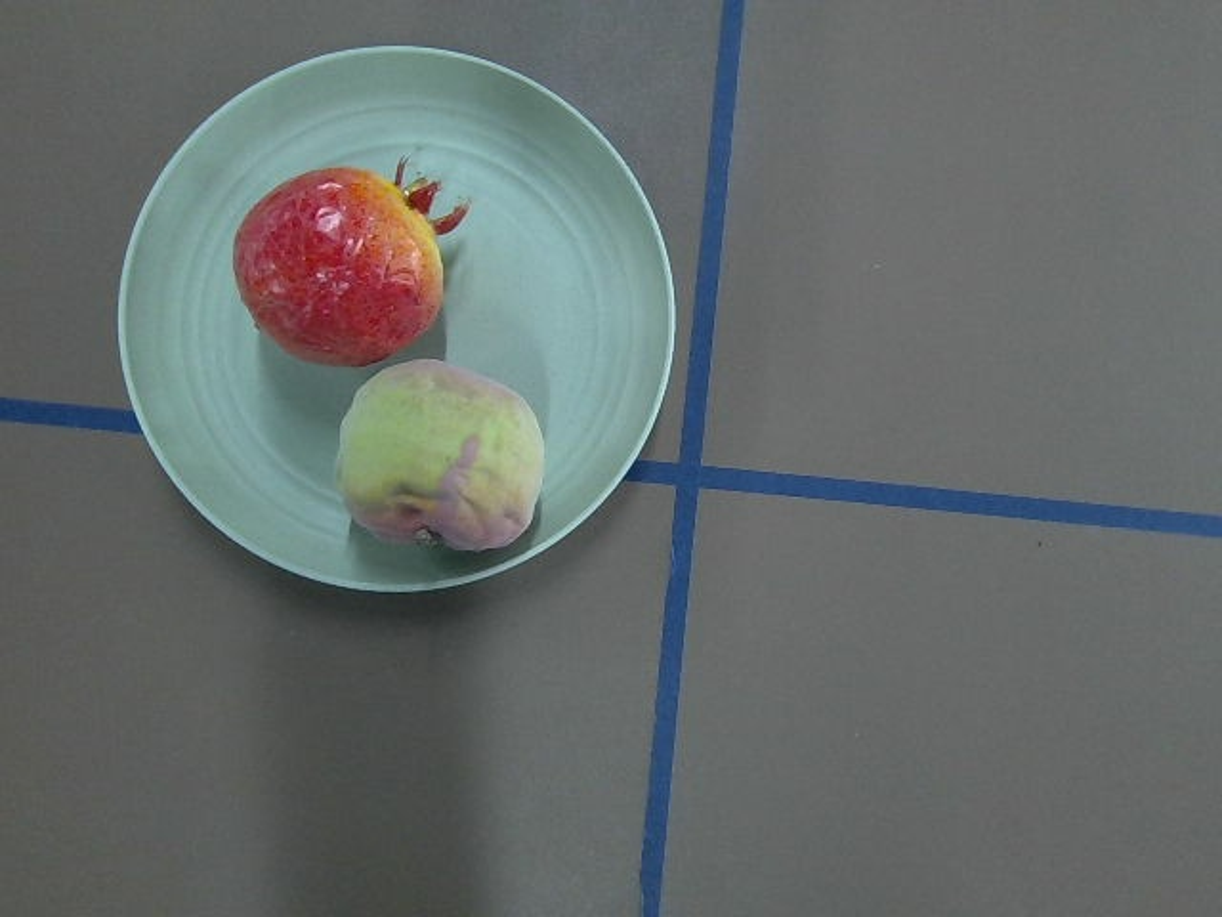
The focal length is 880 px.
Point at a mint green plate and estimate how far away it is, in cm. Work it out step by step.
Pixel: (558, 310)
Edge pixels: (119, 319), (673, 319)
Size in the image = 673 - 119 = 554 px
Physical size: about 22.9 cm
Depth = focal length * physical size / size in the image = 880 * 22.9 / 554 = 36.4 cm
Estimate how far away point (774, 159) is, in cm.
40.6
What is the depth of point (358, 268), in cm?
32.2
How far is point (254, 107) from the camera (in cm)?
37.0
